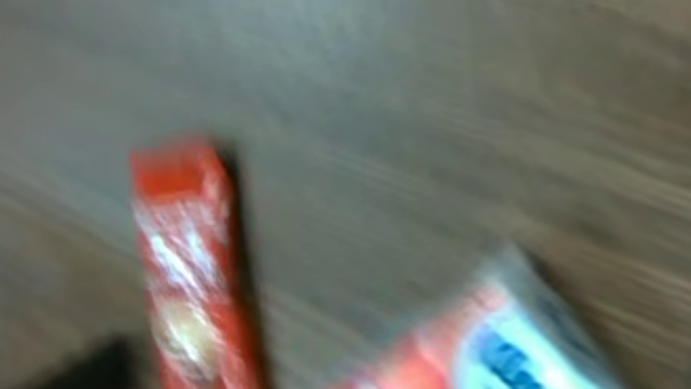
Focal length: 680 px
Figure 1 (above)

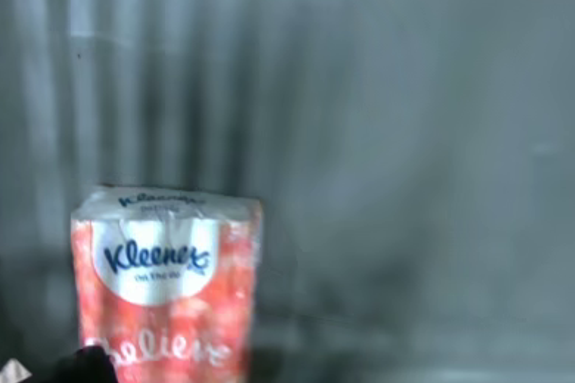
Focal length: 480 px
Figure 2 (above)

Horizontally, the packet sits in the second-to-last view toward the left.
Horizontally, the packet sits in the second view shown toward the left.
